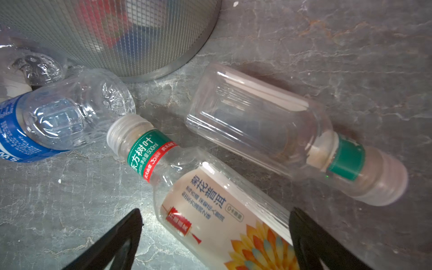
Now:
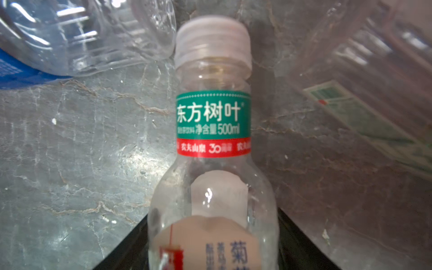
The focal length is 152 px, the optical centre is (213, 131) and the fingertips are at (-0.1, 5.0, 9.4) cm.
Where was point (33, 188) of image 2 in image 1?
[39, 236]
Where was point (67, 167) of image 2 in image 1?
[66, 214]
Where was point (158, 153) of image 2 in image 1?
[129, 191]
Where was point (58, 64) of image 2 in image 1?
[62, 144]
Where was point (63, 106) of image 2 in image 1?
[66, 169]
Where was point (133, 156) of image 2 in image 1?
[112, 196]
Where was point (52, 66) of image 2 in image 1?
[59, 146]
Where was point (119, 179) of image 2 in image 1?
[102, 216]
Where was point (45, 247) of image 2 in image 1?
out of view
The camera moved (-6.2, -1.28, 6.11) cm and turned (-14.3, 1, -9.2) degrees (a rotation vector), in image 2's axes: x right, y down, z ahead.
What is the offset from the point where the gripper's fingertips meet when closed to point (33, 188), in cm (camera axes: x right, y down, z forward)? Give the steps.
Same point in image 1: (39, 236)
Lens distortion: small, but non-square pixels can throw off triangulation
Depth by eye ~ 13.8 cm
Right of the camera ~ -16.4 cm
Down from the camera ~ 4.9 cm
From the fingertips = (right, down, depth) - fingertips = (-16.4, 4.9, 13.8) - (-0.1, 5.0, 9.4) = (-16.3, -0.1, 4.4) cm
Would the fingertips close on that exact spot? no
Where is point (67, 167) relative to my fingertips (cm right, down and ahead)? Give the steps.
Same point in image 1: (66, 214)
Lens distortion: small, but non-square pixels can throw off triangulation
Depth by eye ~ 13.2 cm
Right of the camera = (x - centre x) * depth / focal length = (67 - 213) * 13.2 / 152 = -12.7 cm
Down from the camera = (y - centre y) * depth / focal length = (167 - 131) * 13.2 / 152 = 3.1 cm
From the fingertips = (right, down, depth) - fingertips = (-12.7, 3.1, 13.2) - (-0.1, 5.0, 9.4) = (-12.6, -1.9, 3.8) cm
Would the fingertips close on that exact spot? no
